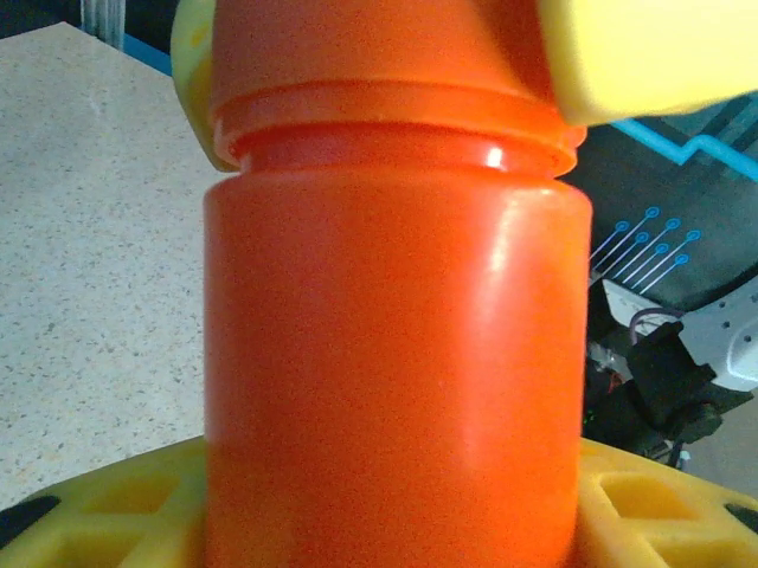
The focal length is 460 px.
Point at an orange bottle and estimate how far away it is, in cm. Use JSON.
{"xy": [396, 237], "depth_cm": 4.6}
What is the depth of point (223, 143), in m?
0.06
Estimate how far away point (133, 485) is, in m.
0.07
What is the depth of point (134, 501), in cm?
6.6
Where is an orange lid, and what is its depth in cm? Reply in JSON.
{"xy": [451, 64], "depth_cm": 4.6}
